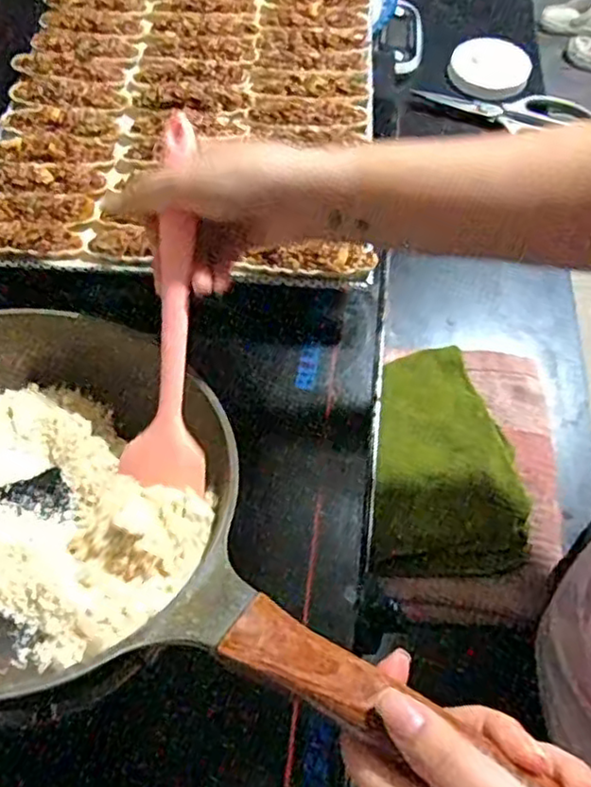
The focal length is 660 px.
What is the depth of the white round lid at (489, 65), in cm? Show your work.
Edge pixels: (446, 69), (532, 69)
Physical span ≈ 9.9 cm
Span in pixels = 532 - 446 = 86 px
Depth = focal length · physical span / span in pixels = 660 · 9.9 / 86 = 76.0 cm
